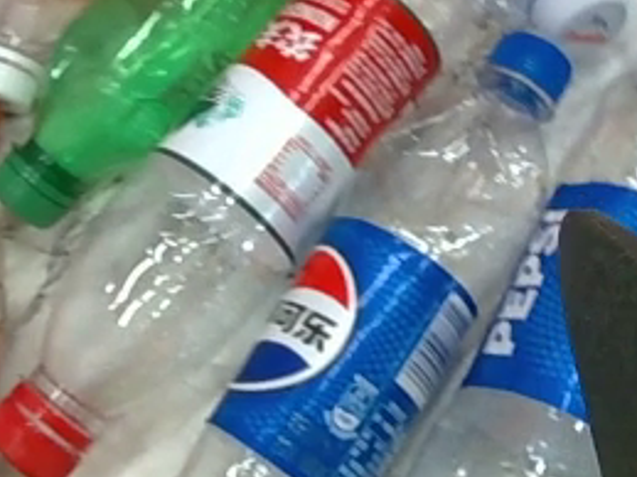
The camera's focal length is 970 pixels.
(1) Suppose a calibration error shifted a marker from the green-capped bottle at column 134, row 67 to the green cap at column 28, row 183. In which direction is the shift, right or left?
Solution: left
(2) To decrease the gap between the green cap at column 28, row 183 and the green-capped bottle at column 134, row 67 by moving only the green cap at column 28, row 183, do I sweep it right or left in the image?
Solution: right
